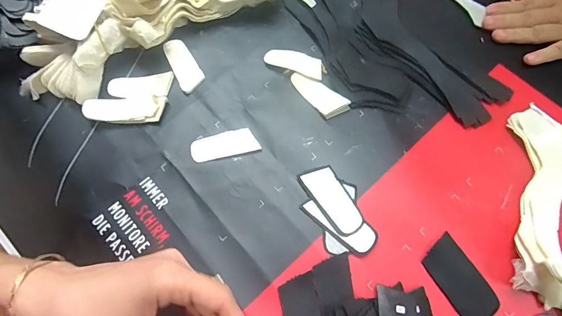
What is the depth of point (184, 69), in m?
0.381
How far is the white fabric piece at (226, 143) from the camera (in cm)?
35.4
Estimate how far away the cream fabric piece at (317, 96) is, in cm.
36.4
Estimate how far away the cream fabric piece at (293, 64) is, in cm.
38.1
